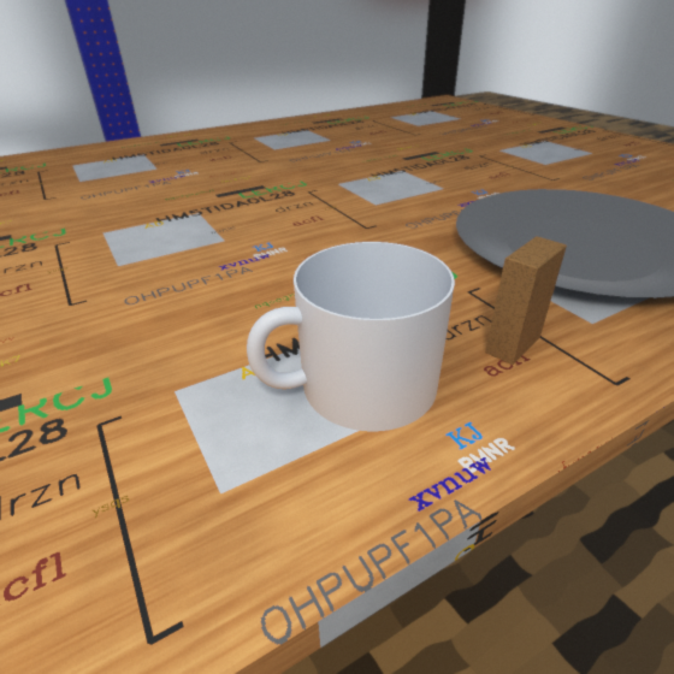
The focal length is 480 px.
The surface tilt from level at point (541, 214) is 15 degrees.
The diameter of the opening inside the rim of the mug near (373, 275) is 8.7 cm.
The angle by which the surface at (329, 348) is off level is 89 degrees.
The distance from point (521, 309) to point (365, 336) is 12.3 cm.
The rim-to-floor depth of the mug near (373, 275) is 7.3 cm.
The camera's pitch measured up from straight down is 54 degrees.
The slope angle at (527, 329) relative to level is 89 degrees.
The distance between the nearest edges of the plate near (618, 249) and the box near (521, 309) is 4.6 cm.
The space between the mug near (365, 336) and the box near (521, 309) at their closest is 4.4 cm.
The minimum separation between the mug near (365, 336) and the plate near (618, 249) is 12.4 cm.
